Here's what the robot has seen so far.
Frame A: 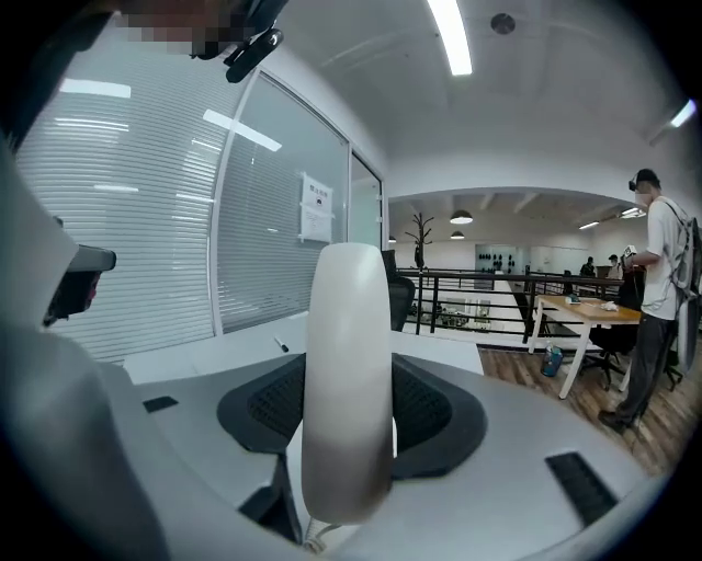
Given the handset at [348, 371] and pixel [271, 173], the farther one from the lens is pixel [271, 173].
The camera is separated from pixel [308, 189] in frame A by 1052 millimeters.
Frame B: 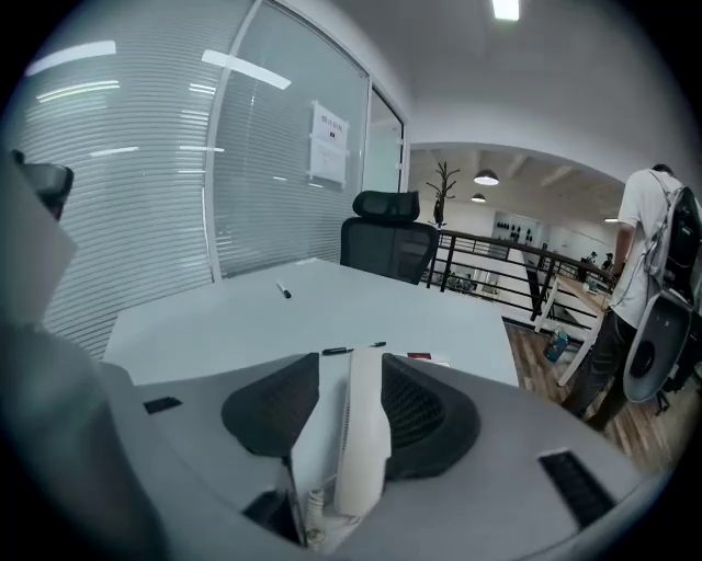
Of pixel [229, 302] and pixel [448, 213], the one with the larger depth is pixel [448, 213].
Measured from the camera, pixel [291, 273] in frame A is 998 millimeters away.
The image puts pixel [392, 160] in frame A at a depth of 2294 millimeters.
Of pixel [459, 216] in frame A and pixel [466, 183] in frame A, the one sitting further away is pixel [459, 216] in frame A.
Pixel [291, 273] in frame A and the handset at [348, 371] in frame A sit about 996 millimeters from each other.
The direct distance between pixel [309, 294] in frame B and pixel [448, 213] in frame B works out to 6415 millimeters.
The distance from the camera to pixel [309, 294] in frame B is 557 millimeters.
